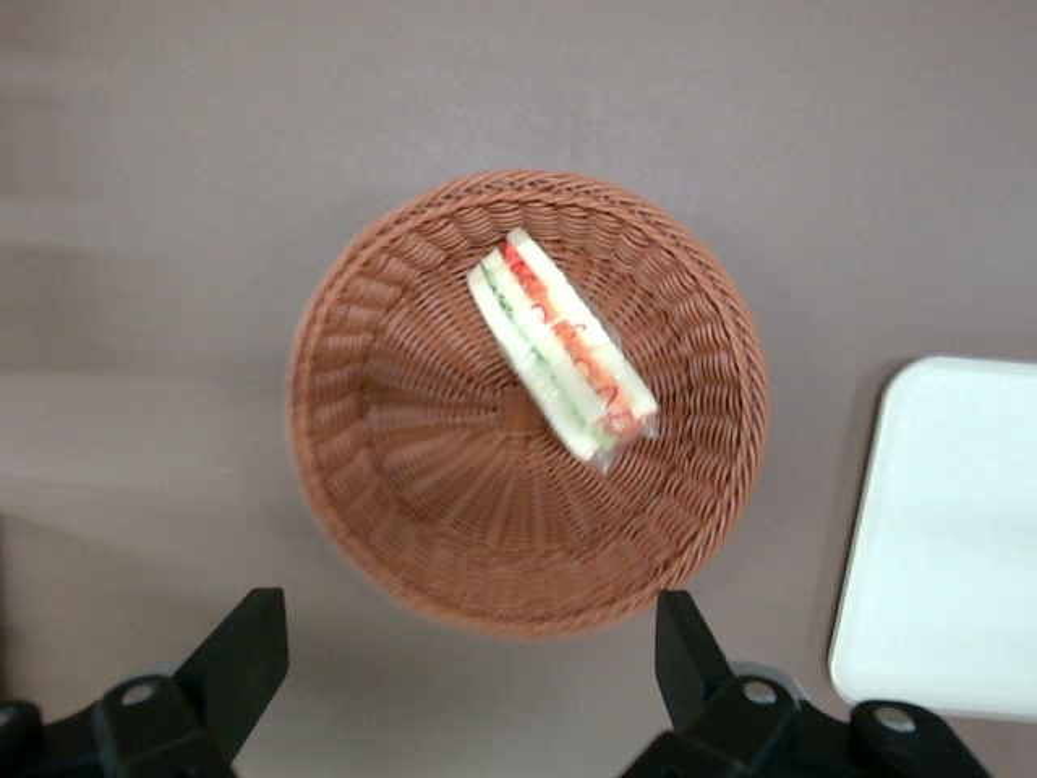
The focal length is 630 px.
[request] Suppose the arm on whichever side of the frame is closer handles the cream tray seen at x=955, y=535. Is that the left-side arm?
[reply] No.
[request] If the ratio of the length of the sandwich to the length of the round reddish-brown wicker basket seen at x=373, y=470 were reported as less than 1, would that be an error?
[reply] No.
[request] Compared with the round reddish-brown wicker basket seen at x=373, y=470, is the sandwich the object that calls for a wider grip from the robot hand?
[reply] No.
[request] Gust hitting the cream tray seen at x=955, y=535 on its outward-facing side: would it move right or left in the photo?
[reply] Left.
